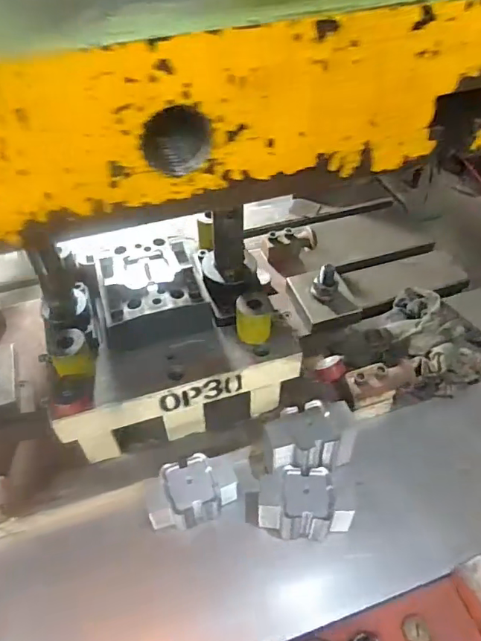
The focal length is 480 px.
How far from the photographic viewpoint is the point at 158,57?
0.595 ft

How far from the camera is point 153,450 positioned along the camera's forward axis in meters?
0.593

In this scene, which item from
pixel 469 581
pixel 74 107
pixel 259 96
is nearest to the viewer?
pixel 74 107

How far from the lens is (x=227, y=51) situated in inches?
7.41

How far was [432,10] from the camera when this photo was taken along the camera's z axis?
20.3 centimetres

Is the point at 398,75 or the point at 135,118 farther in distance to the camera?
the point at 398,75

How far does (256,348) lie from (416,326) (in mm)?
280

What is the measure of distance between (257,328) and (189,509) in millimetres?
218

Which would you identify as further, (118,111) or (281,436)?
(281,436)

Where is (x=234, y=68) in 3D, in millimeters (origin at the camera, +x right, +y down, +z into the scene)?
(-2, -101, 194)

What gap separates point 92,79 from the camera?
0.588 feet

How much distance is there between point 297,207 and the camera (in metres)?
0.986

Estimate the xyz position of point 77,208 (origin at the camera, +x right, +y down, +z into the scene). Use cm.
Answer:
(-7.3, -5.0, 21.4)

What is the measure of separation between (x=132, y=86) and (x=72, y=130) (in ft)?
0.095

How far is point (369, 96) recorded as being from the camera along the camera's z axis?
22.3cm

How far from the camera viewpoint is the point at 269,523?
0.560 meters

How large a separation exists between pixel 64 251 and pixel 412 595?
57.4 centimetres

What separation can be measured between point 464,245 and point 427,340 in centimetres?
149.1

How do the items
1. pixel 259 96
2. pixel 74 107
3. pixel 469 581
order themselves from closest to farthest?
pixel 74 107 < pixel 259 96 < pixel 469 581

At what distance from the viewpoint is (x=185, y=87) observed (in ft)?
0.633

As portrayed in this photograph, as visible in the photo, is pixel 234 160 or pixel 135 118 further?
pixel 234 160

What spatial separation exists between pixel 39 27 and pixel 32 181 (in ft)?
0.185

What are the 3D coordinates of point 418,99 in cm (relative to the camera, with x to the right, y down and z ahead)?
(8.5, -10.6, 23.1)
